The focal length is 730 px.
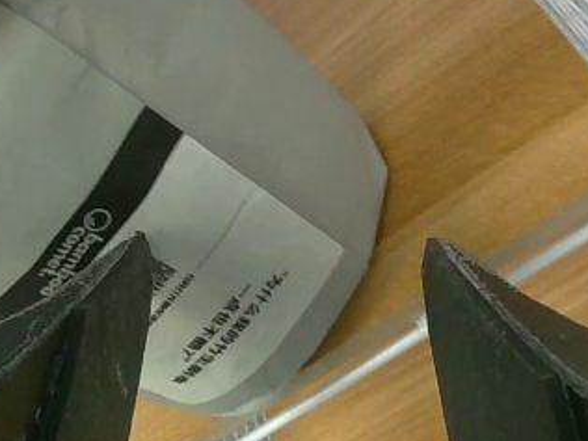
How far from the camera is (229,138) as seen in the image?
15.4cm

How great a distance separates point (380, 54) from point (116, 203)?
123 mm

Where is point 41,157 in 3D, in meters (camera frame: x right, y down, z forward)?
(-0.046, -0.012, 0.132)

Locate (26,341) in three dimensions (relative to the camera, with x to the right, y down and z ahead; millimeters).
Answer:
(-34, 15, 94)

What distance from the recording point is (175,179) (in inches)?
5.80

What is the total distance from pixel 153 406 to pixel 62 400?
0.491ft

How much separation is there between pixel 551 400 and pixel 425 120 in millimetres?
140

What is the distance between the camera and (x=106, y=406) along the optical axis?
0.116 metres

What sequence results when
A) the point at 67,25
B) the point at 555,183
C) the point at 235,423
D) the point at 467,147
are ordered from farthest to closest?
the point at 235,423 → the point at 467,147 → the point at 555,183 → the point at 67,25

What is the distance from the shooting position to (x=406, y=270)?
7.69 inches

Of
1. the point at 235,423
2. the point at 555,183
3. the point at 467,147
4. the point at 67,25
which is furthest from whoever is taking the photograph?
the point at 235,423

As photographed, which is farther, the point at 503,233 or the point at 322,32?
the point at 322,32

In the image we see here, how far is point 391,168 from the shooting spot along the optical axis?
0.695 feet

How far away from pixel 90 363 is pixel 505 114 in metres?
0.132

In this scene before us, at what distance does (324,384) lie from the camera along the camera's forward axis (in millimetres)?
206

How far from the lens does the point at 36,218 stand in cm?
13.6

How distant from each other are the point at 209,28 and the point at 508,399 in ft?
0.308

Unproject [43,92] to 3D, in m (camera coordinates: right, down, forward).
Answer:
(-0.044, -0.023, 0.127)

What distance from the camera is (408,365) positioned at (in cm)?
46.1

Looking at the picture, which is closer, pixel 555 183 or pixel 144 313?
pixel 144 313

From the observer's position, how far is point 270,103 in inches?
6.51

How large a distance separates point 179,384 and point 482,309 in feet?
0.313

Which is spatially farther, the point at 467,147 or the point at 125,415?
the point at 467,147
